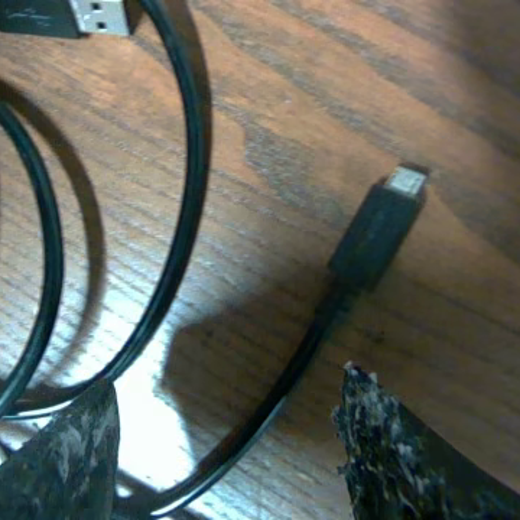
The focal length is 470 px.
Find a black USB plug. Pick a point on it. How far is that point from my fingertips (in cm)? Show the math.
Where the fingertips would meet: pixel (217, 430), depth ≈ 9.5 cm
Black USB plug: pixel (384, 218), depth ≈ 9.9 cm
Ahead = object depth − fingertip depth = 9.9 − 9.5 = 0.4 cm
Right of the fingertips ≈ 3.5 cm
Down from the fingertips ≈ -4.3 cm
Distance = √(ahead² + right² + down²) = √(0.4² + 3.5² + (-4.3)²) = 5.6 cm
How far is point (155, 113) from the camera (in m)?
0.113
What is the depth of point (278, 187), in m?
0.108
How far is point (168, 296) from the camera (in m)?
0.110
